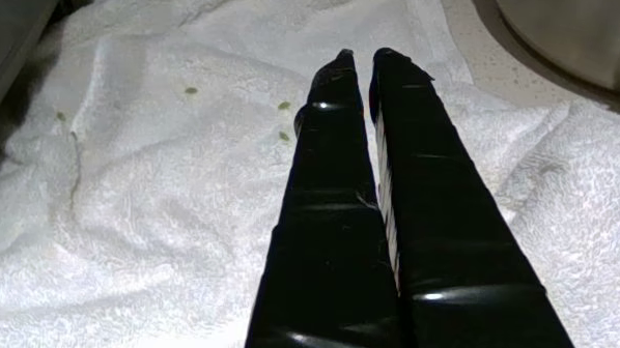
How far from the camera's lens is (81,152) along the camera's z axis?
0.40 meters

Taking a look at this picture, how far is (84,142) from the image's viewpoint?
1.329ft

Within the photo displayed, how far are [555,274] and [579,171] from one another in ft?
0.16

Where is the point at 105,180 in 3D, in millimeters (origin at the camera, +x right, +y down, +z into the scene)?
(-116, 3, 386)

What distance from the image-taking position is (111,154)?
40.0cm

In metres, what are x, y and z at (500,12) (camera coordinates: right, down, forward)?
(0.150, -0.127, 0.519)

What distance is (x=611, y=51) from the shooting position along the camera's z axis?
42.9 cm

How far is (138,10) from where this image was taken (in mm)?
475

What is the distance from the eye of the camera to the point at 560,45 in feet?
1.48

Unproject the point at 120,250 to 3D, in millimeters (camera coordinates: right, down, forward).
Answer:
(-98, 39, 356)

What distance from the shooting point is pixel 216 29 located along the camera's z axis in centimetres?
47.6

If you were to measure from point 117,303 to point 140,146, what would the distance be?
103 mm

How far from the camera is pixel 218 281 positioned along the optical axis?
35.3 cm

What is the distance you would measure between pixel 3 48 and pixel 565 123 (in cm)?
30.5

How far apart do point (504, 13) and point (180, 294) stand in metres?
0.31

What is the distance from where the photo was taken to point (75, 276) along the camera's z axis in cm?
35.0
